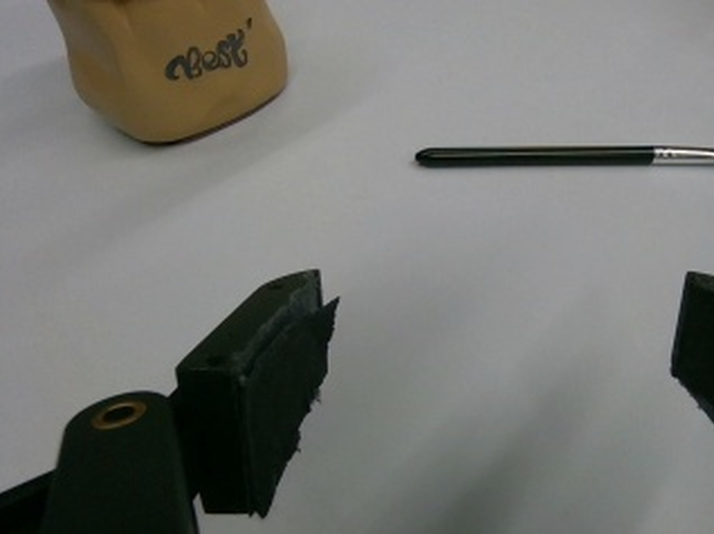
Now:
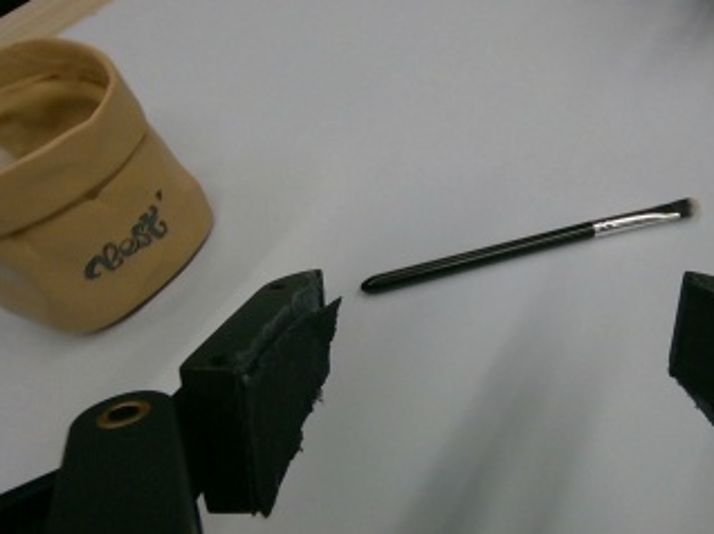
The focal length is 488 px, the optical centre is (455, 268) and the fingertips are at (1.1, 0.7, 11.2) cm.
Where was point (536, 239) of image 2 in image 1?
[595, 150]
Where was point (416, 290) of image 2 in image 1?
[469, 175]
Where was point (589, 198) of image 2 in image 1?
[653, 127]
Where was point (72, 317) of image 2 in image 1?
[142, 116]
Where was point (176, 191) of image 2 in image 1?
[263, 29]
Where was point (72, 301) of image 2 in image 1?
[146, 97]
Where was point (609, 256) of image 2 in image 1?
[663, 187]
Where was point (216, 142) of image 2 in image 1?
[303, 28]
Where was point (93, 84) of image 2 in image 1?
out of view
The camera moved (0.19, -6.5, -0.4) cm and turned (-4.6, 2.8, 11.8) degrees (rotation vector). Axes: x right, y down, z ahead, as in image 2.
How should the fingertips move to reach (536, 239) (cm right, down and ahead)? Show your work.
Match in image 1: (595, 150)
Lens distortion: small
With the camera's turn undone = (595, 150) rotated by (4.6, -2.8, -11.8) degrees = (542, 85)
Shift in y = 85 − 239 = -154 px
Pixels from centre = 85 − 268 = -183 px
Depth = (focal length × move down − pixels from centre × move ahead) / shift = (488 × (-6.5) − (-183) × (-0.4)) / (-154) = (-3172 − 73.2) / (-154) = -3245.2 / (-154) = 21.1 cm
Right of the camera = (x − centre x) × depth / focal length = (536 − 455) × 21.1 / 488 = 3.5 cm
Down from the camera = (y − centre y) × depth / focal length = (239 − 268) × 21.1 / 488 = -1.3 cm
Offset = (right, down, depth) − fingertips = (3.5, -1.3, 21.1) − (1.1, 0.7, 11.2) = (2.4, -2.0, 9.9) cm
Is that point where the fingertips would close? no
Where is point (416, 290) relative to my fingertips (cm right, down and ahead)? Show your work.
Match in image 1: (469, 175)
Lens distortion: small
With the camera's turn undone = (469, 175) rotated by (4.6, -2.8, -11.8) degrees = (422, 135)
Shift in y = 135 − 290 = -155 px
Pixels from centre = 135 − 268 = -133 px
Depth = (focal length × move down − pixels from centre × move ahead) / shift = (488 × (-6.5) − (-133) × (-0.4)) / (-155) = (-3172 − 53.2) / (-155) = -3225.2 / (-155) = 20.8 cm
Right of the camera = (x − centre x) × depth / focal length = (416 − 455) × 20.8 / 488 = -1.7 cm
Down from the camera = (y − centre y) × depth / focal length = (290 − 268) × 20.8 / 488 = 0.9 cm
Offset = (right, down, depth) − fingertips = (-1.7, 0.9, 20.8) − (1.1, 0.7, 11.2) = (-2.8, 0.2, 9.6) cm
Is that point where the fingertips would close? no
